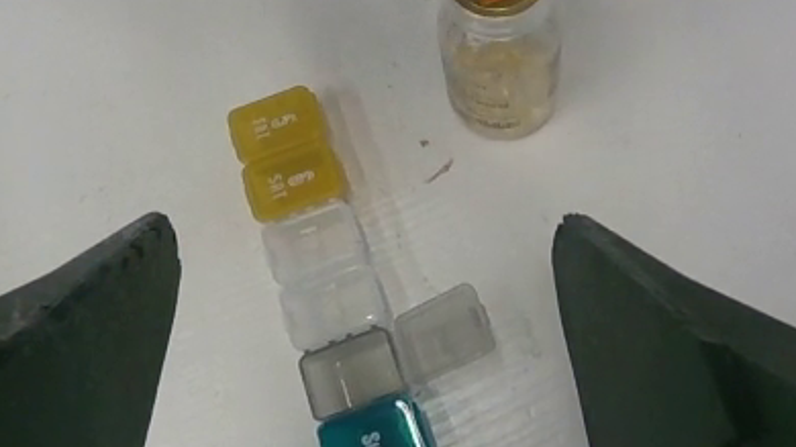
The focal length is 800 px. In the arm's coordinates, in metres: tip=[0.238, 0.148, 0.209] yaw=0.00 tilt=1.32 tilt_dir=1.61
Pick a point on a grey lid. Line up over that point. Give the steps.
Grey lid: pixel (441, 335)
Spot straight below the gripper: (441, 372)
Gap right in the picture ≈ 0.001 m
Gap up in the picture ≈ 0.013 m
Picture right, in the arm's axes = (cos(yaw), sin(yaw)) = (cos(0.00), sin(0.00)) = (1.000, 0.000)
Picture up, in the arm's axes = (-sin(yaw), cos(yaw)) = (0.000, 1.000)
Move = gap right × picture right + gap up × picture up = 0.001 × (1.000, 0.000) + 0.013 × (0.000, 1.000) = (0.001, 0.013) m
New position = tip + move = (0.238, 0.148) + (0.001, 0.013) = (0.239, 0.161) m
Length of the move = √(0.001² + 0.013²) = 0.013 m
Already lined up (within 0.02 m)? 0.013 < 0.02, so yes
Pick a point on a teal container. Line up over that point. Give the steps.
Teal container: pixel (378, 443)
Spot straight below the gripper: (441, 372)
Gap right in the picture ≈ -0.024 m
Gap up in the picture ≈ -0.025 m
Picture right, in the arm's axes = (cos(yaw), sin(yaw)) = (cos(0.00), sin(0.00)) = (1.000, 0.000)
Picture up, in the arm's axes = (-sin(yaw), cos(yaw)) = (0.000, 1.000)
Move = gap right × picture right + gap up × picture up = -0.024 × (1.000, 0.000) + (-0.025) × (0.000, 1.000) = (-0.024, -0.025) m
New position = tip + move = (0.238, 0.148) + (-0.024, -0.025) = (0.214, 0.123) m
Length of the move = √((-0.024)² + (-0.025)²) = 0.035 m
Already lined up (within 0.02 m)? 0.035 ≥ 0.02, so no
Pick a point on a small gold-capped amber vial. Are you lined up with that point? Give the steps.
Small gold-capped amber vial: pixel (286, 121)
Spot straight below the gripper: (441, 372)
Gap right in the picture ≈ -0.065 m
Gap up in the picture ≈ 0.112 m
Picture right, in the arm's axes = (cos(yaw), sin(yaw)) = (cos(0.00), sin(0.00)) = (1.000, 0.000)
Picture up, in the arm's axes = (-sin(yaw), cos(yaw)) = (0.000, 1.000)
Move = gap right × picture right + gap up × picture up = -0.065 × (1.000, 0.000) + 0.112 × (0.000, 1.000) = (-0.065, 0.112) m
New position = tip + move = (0.238, 0.148) + (-0.065, 0.112) = (0.173, 0.260) m
Length of the move = √((-0.065)² + 0.112²) = 0.129 m
Lined up (within 0.02 m)? 0.129 ≥ 0.02, so no
